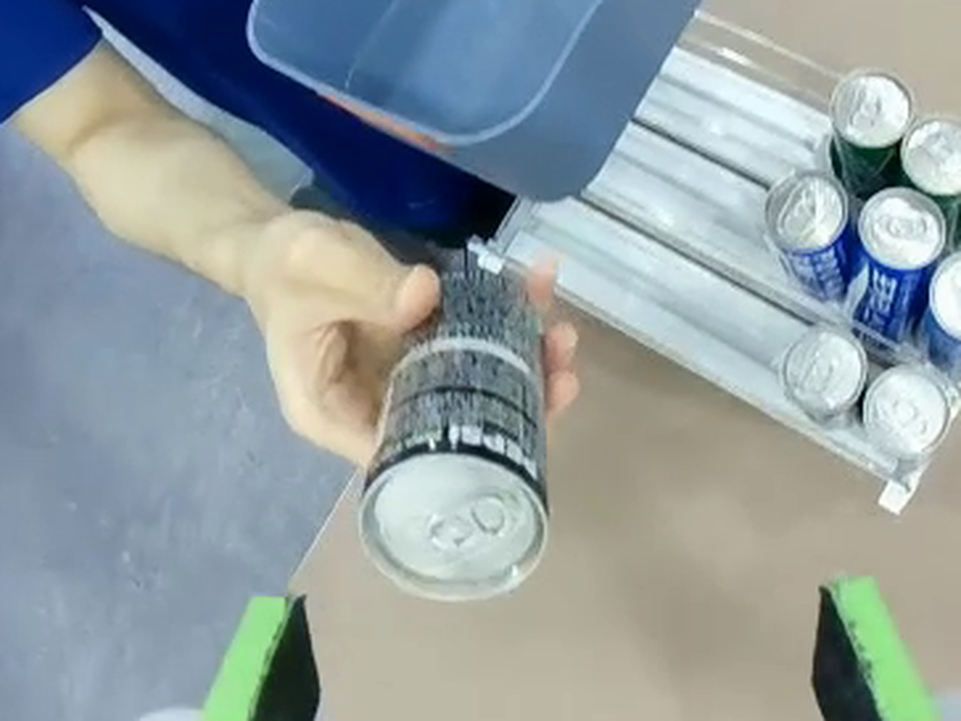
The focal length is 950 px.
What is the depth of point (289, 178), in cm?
143.8
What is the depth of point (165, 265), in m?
2.00
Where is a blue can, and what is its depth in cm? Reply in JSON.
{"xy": [898, 236], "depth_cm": 53.1}
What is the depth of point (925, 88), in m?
0.69
